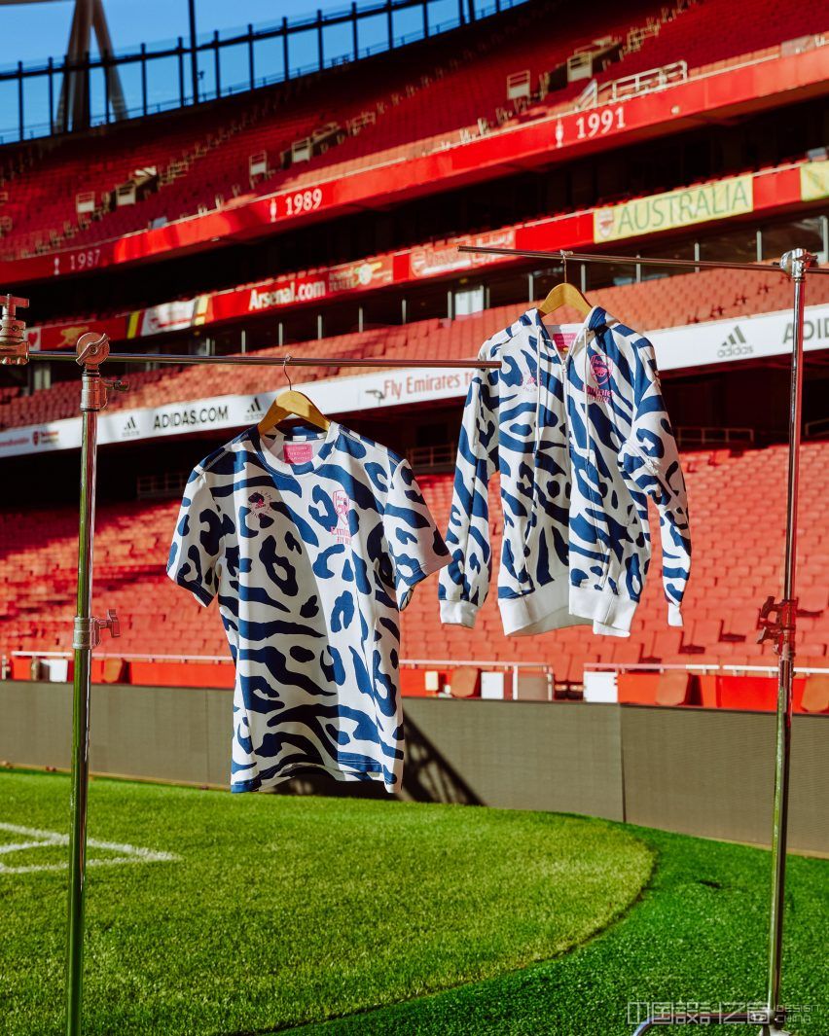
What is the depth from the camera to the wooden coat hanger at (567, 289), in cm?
384.6
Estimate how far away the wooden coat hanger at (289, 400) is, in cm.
376.4
